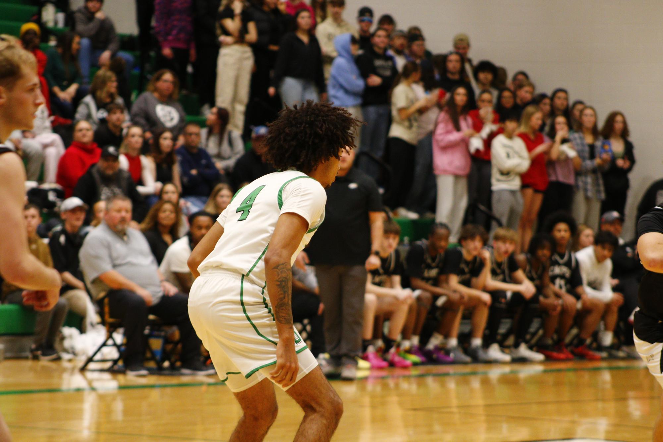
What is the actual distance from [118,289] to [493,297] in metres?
5.66

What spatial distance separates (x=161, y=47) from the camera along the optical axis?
2201 cm

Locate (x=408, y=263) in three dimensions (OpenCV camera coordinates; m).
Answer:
(0.81, 0.45, 17.27)

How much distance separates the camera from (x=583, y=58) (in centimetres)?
2534

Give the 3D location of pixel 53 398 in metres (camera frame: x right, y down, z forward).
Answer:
(-1.89, 1.20, 11.12)

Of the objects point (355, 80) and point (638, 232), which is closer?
point (638, 232)

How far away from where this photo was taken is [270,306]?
558cm

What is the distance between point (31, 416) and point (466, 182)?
1188 centimetres

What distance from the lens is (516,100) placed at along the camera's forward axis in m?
23.5

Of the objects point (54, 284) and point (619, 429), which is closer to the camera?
point (54, 284)

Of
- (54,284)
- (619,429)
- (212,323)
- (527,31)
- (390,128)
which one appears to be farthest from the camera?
(527,31)

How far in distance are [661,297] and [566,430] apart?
9.76 feet

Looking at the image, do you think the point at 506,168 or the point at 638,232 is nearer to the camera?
the point at 638,232

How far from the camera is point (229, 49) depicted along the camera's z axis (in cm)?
2083

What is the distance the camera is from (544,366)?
17241mm

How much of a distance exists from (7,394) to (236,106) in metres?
10.2

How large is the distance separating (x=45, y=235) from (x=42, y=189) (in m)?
0.79

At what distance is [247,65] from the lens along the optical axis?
2116 centimetres

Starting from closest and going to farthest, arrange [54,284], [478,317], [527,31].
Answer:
[54,284]
[478,317]
[527,31]

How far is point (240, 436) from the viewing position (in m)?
5.74

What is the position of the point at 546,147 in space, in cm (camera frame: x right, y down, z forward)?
(283, -97, 2154)

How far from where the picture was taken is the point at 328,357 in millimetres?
14096

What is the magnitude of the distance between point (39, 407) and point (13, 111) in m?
6.31
